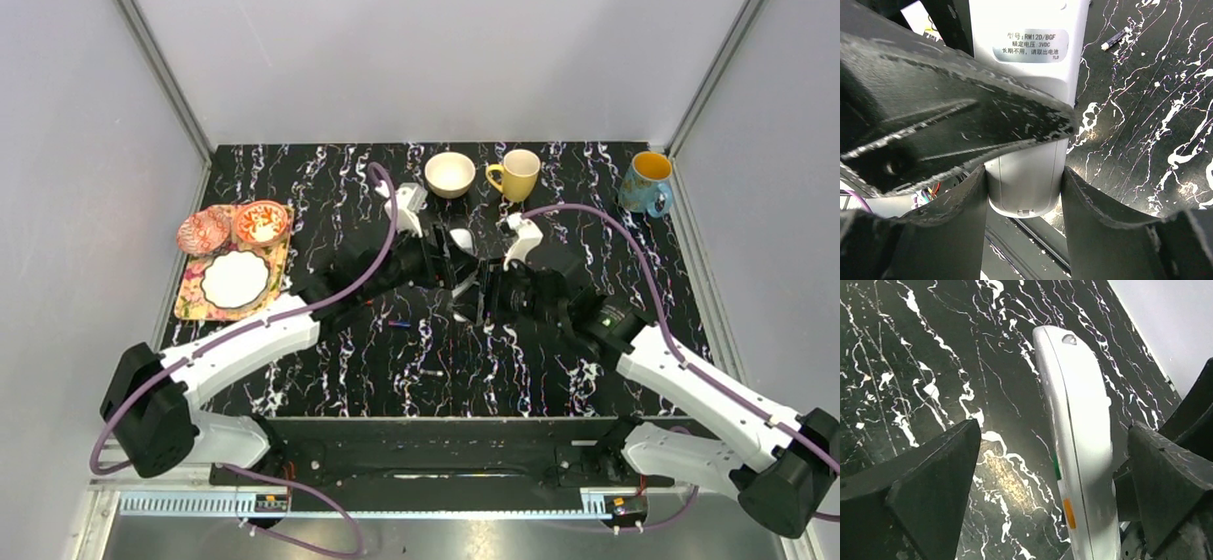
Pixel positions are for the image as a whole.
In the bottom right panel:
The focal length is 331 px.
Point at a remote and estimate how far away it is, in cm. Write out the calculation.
Position in the image: (1076, 460)
Endpoints: (1056, 458), (1111, 448)
Apparent span = sqrt((1111 - 1056)^2 + (458 - 448)^2) = 56 px
True span: about 1.9 cm
Distance = focal length * true span / apparent span = 331 * 1.9 / 56 = 11.2 cm
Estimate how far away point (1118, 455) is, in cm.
51.8
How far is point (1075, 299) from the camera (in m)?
0.571
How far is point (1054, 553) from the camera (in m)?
0.400
